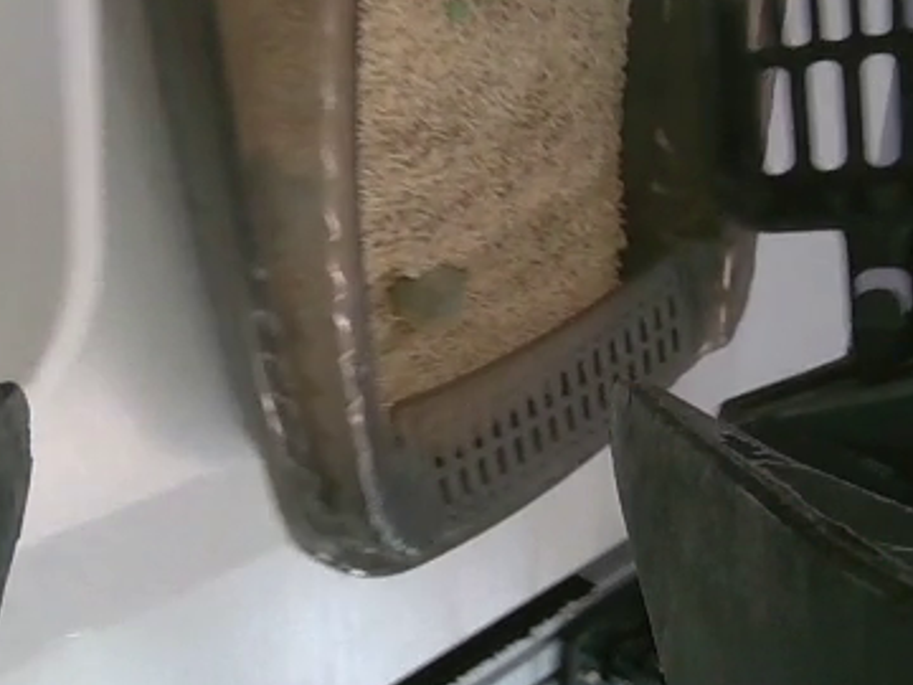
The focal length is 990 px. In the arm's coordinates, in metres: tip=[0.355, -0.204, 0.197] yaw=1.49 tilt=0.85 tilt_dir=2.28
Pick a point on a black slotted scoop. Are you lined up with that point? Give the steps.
Black slotted scoop: pixel (896, 92)
Where the gripper would land if lowered straight down: (24, 248)
Offset right in the picture ~ 0.229 m
Offset up in the picture ~ 0.028 m
Picture right, in the arm's axes = (cos(yaw), sin(yaw)) = (cos(1.49), sin(1.49)) = (0.081, 0.997)
Picture up, in the arm's axes = (-sin(yaw), cos(yaw)) = (-0.997, 0.081)
Move = offset right * picture right + offset up * picture up = 0.229 * (0.081, 0.997) + 0.028 * (-0.997, 0.081) = (-0.009, 0.231) m
New position = tip + move = (0.355, -0.204) + (-0.009, 0.231) = (0.346, 0.027) m
Distance to move = sqrt((-0.009)**2 + 0.231**2) = 0.231 m
Lined up (within 0.02 m)? 0.231 >= 0.02, so no
